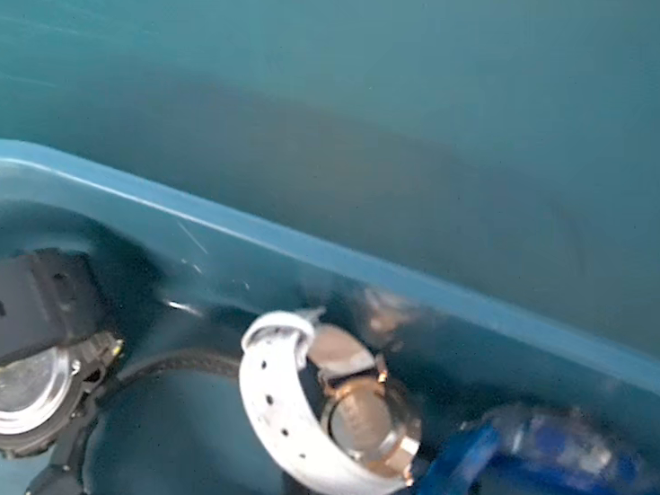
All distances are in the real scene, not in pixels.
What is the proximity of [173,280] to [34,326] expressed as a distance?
58mm

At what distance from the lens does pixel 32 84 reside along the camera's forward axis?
0.689 feet

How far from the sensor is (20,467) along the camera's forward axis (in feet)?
0.572

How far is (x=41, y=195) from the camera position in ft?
0.478

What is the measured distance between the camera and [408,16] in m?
0.235

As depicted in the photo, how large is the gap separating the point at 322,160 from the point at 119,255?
81 mm

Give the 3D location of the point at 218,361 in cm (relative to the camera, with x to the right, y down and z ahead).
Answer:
(-3.4, 3.2, 17.8)

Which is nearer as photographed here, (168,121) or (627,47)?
(168,121)

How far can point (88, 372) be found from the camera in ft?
0.506

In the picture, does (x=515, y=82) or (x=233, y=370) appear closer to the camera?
(x=233, y=370)

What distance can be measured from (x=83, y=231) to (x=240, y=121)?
7.8 cm

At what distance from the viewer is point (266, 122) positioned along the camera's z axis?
218 mm

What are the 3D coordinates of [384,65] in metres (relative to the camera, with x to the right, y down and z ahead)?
(0.016, -0.060, 0.229)

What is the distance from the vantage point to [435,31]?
23.5cm

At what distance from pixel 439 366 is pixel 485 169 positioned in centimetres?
7.9

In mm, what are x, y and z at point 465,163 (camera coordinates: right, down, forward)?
(43, -26, 223)

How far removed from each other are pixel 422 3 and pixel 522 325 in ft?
0.441

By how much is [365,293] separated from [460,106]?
10.4 cm

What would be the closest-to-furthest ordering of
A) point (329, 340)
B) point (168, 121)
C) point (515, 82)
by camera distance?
point (329, 340) → point (168, 121) → point (515, 82)

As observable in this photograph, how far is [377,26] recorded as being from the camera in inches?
9.16

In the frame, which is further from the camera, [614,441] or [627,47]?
[627,47]

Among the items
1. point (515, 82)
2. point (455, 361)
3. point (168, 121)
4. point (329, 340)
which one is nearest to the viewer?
point (329, 340)

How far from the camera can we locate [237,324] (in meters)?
0.186
